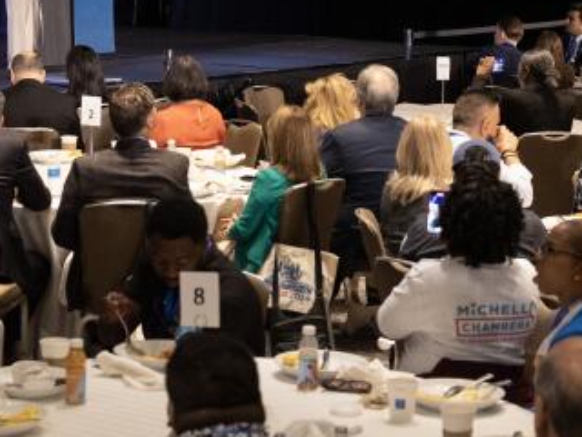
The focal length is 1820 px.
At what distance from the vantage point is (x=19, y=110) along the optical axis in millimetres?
8977

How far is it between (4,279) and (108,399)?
9.89ft

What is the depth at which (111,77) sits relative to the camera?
13.8 metres

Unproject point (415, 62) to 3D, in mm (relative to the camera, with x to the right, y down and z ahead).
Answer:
(1065, -1333, 15625)

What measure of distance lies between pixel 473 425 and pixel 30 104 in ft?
16.3

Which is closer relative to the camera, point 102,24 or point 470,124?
point 470,124

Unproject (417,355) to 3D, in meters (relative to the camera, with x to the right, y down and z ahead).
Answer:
(0.36, 0.39, 5.24)

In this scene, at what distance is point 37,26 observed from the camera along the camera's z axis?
14258 mm

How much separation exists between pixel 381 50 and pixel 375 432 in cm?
1196

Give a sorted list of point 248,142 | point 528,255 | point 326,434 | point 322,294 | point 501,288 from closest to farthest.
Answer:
point 326,434
point 501,288
point 528,255
point 322,294
point 248,142

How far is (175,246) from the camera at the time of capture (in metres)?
5.35

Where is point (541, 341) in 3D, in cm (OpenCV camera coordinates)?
(70, 35, 522)

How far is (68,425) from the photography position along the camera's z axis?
4.48m

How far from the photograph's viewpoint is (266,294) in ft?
18.2

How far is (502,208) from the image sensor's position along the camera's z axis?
5113mm

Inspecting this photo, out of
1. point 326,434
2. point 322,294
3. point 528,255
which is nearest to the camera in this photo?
point 326,434

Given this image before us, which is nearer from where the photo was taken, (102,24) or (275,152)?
(275,152)

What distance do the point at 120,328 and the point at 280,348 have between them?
7.86ft

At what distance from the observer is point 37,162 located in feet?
27.4

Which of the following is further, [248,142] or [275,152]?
[248,142]

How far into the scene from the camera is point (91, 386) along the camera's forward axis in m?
4.83

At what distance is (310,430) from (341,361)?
104cm

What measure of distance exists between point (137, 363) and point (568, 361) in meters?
1.73
